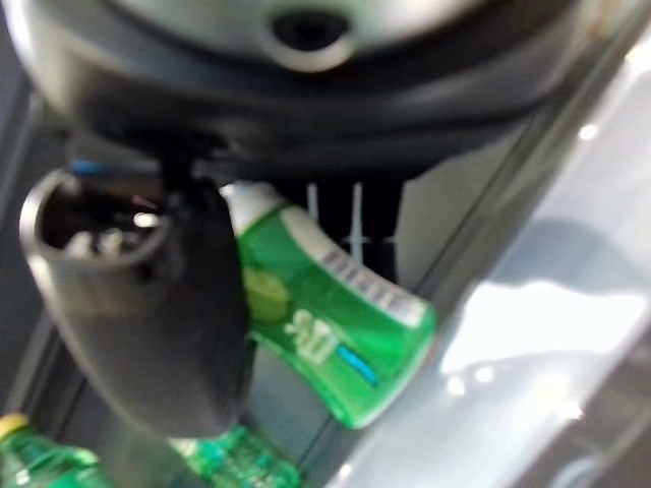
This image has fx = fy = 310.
The distance from the camera to the spot at (598,193) exceeds that to the spot at (398,353) by 51 mm.
In camera coordinates, the spot at (576,395) has a depth of 155 mm.
Taking depth into account, the spot at (110,154) and the spot at (398,353) are 83 mm apart.
The spot at (578,19) sits 45 mm from the camera.
The spot at (350,385) is at a depth of 89 mm.
Between the spot at (598,140) and the spot at (110,154), the one lying at greater depth is the spot at (598,140).
